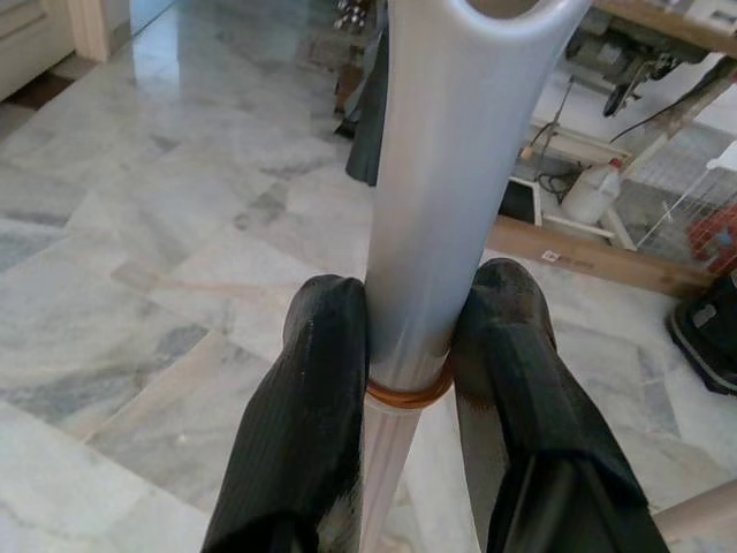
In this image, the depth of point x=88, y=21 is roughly 57.6 in.
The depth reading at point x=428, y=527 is 32.0 in.
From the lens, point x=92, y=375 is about 32.9 in away.
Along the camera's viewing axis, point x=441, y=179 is 2.7 in out.
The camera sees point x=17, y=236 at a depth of 38.6 in.
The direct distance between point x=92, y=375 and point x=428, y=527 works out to 25.8 in.
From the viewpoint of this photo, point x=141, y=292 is 38.4 in away.
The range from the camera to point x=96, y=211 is 42.9 in.
